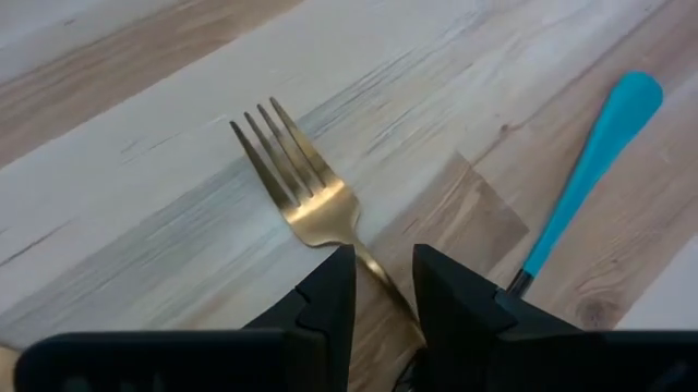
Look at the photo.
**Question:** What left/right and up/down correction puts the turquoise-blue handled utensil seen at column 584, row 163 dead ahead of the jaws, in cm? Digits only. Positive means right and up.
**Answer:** [+8.4, +2.0]

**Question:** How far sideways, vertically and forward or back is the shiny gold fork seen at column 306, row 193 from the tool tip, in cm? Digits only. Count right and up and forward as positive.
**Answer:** [-2.6, +1.4, +2.3]

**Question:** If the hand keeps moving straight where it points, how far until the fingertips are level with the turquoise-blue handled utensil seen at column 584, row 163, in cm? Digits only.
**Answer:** 4.3

